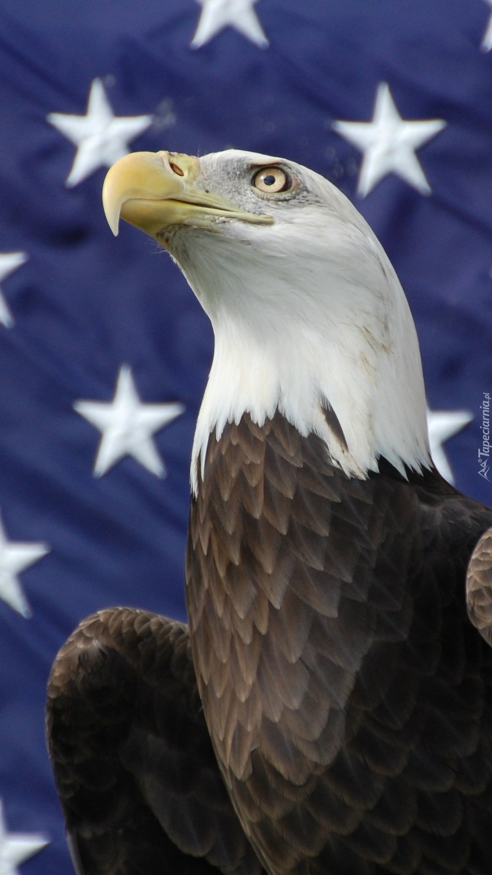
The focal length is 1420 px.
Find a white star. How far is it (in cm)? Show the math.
Pixel: (127, 426)
Opposite edges: (120, 368), (157, 476)
Span in the image = √((157 − 120)² + (476 − 368)²) = 114 px
Physical span ≈ 6.5 cm
Distance from the camera = focal length × physical span / span in the image = 1420 × 6.5 / 114 = 81.0 cm
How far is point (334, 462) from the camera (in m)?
0.542
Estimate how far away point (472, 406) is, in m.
0.802
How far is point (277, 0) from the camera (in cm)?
82.6
